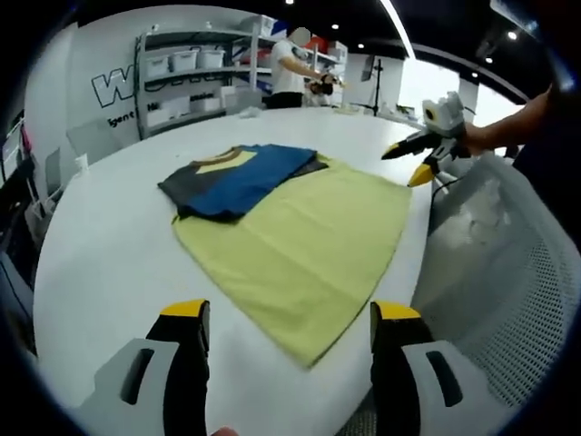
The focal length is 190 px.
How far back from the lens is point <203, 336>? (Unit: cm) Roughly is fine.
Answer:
Point <203, 336> sits 8 centimetres from the camera.
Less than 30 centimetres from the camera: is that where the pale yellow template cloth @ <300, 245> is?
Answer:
Yes.
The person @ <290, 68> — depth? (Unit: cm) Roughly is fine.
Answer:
The estimated depth of the person @ <290, 68> from the camera is 123 centimetres.
